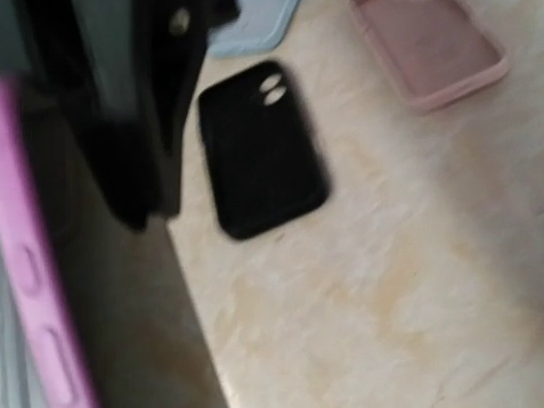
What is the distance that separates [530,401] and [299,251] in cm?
15.8

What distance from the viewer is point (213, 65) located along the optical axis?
0.495m

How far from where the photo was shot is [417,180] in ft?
1.116

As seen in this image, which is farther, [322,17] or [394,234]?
[322,17]

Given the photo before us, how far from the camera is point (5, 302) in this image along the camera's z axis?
0.434 m

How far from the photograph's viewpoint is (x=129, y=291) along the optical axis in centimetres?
10.4

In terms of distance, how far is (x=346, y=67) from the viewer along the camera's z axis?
16.66 inches

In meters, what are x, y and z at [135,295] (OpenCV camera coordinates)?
(-0.025, 0.017, 0.106)

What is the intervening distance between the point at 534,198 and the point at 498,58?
11.4 cm

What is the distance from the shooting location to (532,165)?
0.312 meters

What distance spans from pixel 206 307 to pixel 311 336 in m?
0.075

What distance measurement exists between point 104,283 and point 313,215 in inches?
10.64

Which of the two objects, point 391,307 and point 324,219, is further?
point 324,219

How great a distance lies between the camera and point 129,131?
0.126m

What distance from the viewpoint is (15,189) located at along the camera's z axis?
0.258 feet

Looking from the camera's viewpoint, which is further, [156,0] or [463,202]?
[463,202]

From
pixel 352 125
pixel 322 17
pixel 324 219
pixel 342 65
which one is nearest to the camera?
pixel 324 219

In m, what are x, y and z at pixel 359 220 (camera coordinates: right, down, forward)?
(0.052, 0.010, 0.341)

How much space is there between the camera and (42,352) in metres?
0.075

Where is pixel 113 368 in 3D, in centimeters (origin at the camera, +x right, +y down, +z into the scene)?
(-2.4, 2.4, 8.3)

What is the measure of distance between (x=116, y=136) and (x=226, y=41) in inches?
15.62

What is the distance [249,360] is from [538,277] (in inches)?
6.37

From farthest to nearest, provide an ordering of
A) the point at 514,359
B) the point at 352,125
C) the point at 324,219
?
the point at 352,125 → the point at 324,219 → the point at 514,359
